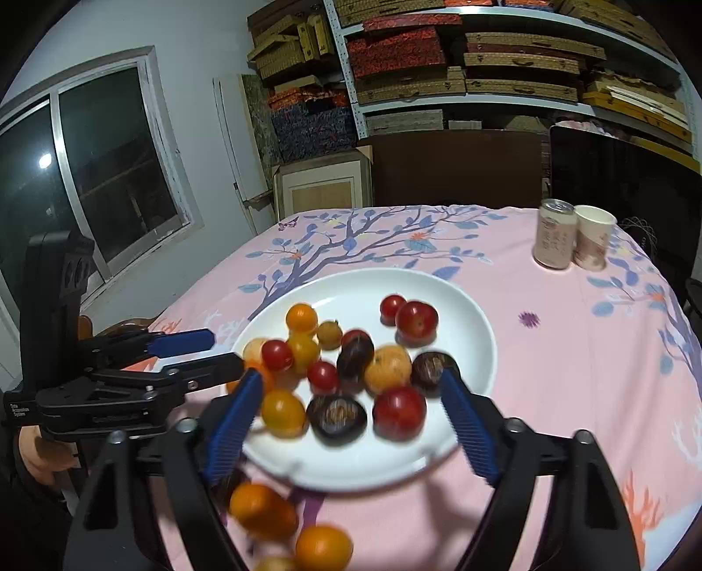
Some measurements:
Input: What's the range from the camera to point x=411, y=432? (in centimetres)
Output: Roughly 16.8 centimetres from the viewpoint.
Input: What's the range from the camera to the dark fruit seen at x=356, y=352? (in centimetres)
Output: Roughly 21.5 centimetres from the viewpoint.
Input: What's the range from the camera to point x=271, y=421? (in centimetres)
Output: Roughly 19.0 centimetres from the viewpoint.
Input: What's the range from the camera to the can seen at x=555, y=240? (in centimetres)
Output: Roughly 28.9 centimetres from the viewpoint.
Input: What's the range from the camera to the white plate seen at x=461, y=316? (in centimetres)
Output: Roughly 25.2 centimetres from the viewpoint.
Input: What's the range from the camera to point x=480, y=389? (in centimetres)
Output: Roughly 17.6 centimetres from the viewpoint.
